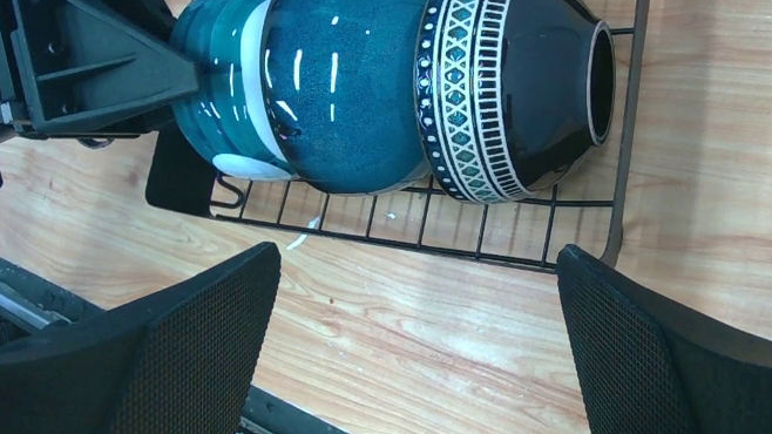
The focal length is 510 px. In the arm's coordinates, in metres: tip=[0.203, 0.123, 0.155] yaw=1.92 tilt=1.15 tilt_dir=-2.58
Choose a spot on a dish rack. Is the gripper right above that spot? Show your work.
Dish rack: pixel (411, 219)
Spot straight below the gripper: (541, 278)
Error right in the picture ≈ -0.081 m
Error up in the picture ≈ 0.038 m
Picture right, in the arm's axes = (cos(yaw), sin(yaw)) = (cos(1.92), sin(1.92)) = (-0.342, 0.940)
Picture up, in the arm's axes = (-sin(yaw), cos(yaw)) = (-0.940, -0.342)
Move = error right × picture right + error up × picture up = -0.081 × (-0.342, 0.940) + 0.038 × (-0.940, -0.342) = (-0.008, -0.089) m
Target = tip + move = (0.203, 0.123) + (-0.008, -0.089) = (0.195, 0.034) m
Length of the move = √((-0.008)² + (-0.089)²) = 0.089 m
Lined up (within 0.02 m)? 0.089 ≥ 0.02, so no
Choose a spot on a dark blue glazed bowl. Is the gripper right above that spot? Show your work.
Dark blue glazed bowl: pixel (343, 26)
Spot straight below the gripper: (541, 278)
Error right in the picture ≈ -0.041 m
Error up in the picture ≈ 0.093 m
Picture right, in the arm's axes = (cos(yaw), sin(yaw)) = (cos(1.92), sin(1.92)) = (-0.342, 0.940)
Picture up, in the arm's axes = (-sin(yaw), cos(yaw)) = (-0.940, -0.342)
Move = error right × picture right + error up × picture up = -0.041 × (-0.342, 0.940) + 0.093 × (-0.940, -0.342) = (-0.073, -0.070) m
Target = tip + move = (0.203, 0.123) + (-0.073, -0.070) = (0.130, 0.053) m
Length of the move = √((-0.073)² + (-0.070)²) = 0.101 m
Lined up (within 0.02 m)? 0.101 ≥ 0.02, so no
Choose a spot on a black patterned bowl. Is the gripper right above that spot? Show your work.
Black patterned bowl: pixel (515, 45)
Spot straight below the gripper: (541, 278)
Error right in the picture ≈ 0.022 m, ignoring height (the point only appears left of the landing spot because of the viewpoint)
Error up in the picture ≈ 0.079 m
Picture right, in the arm's axes = (cos(yaw), sin(yaw)) = (cos(1.92), sin(1.92)) = (-0.342, 0.940)
Picture up, in the arm's axes = (-sin(yaw), cos(yaw)) = (-0.940, -0.342)
Move = error right × picture right + error up × picture up = 0.022 × (-0.342, 0.940) + 0.079 × (-0.940, -0.342) = (-0.082, -0.006) m
Target = tip + move = (0.203, 0.123) + (-0.082, -0.006) = (0.121, 0.117) m
Length of the move = √((-0.082)² + (-0.006)²) = 0.082 m
Lined up (within 0.02 m)? 0.082 ≥ 0.02, so no
